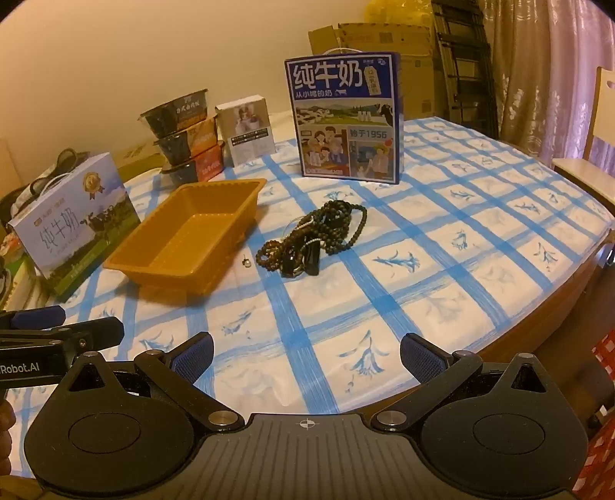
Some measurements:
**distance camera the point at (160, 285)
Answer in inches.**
Approximately 15.4 inches.

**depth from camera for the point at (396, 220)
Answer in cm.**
About 45.8 centimeters from the camera.

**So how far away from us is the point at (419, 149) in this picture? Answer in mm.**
I'd estimate 699 millimeters.

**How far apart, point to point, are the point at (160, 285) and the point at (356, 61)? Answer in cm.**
About 51.0 centimeters apart.

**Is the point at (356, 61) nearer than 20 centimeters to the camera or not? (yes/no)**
No

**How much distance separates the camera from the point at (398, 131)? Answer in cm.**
Approximately 48.7 centimeters.

